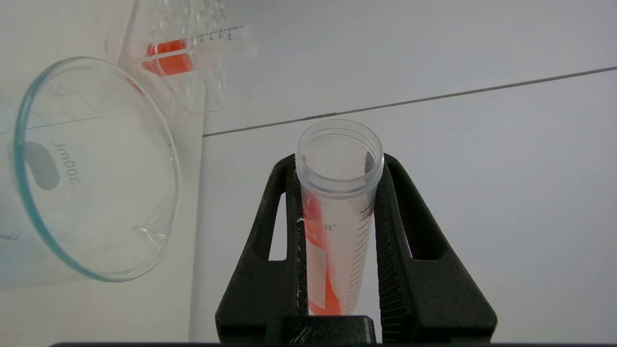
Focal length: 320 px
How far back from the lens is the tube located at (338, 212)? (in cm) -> 11.3
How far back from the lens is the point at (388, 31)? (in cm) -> 49.0
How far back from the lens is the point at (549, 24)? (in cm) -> 45.2
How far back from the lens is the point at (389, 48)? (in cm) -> 47.7
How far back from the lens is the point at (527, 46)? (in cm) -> 44.3
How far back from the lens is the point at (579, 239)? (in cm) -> 33.3
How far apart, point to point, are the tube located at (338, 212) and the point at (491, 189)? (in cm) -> 32.7
